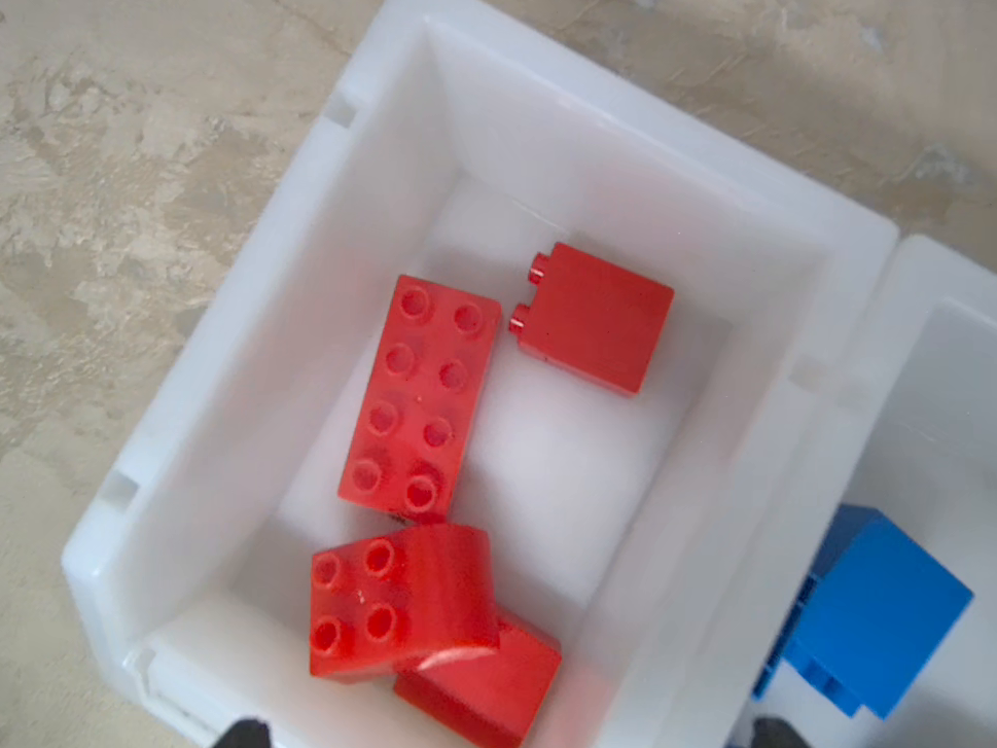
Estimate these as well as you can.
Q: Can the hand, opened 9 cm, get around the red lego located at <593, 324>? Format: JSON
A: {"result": true}
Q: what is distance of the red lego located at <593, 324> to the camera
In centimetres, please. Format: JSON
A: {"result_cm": 20.6}
